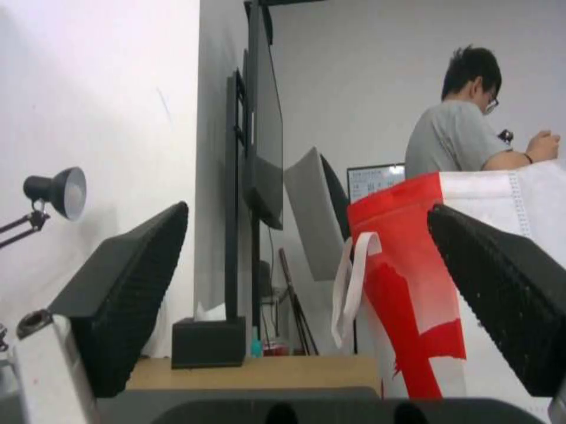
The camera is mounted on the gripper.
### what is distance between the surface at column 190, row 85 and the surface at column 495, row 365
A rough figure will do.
104 cm.

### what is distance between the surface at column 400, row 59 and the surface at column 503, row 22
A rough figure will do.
103 cm.

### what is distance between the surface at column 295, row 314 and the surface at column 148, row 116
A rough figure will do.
205 cm.

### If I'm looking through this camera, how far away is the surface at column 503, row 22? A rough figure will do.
287 cm.

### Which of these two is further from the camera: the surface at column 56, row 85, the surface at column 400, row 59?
The surface at column 400, row 59.

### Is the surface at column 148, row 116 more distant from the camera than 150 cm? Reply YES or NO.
NO.

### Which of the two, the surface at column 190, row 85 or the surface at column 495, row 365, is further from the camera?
The surface at column 190, row 85.

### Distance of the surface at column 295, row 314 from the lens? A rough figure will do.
273 cm.

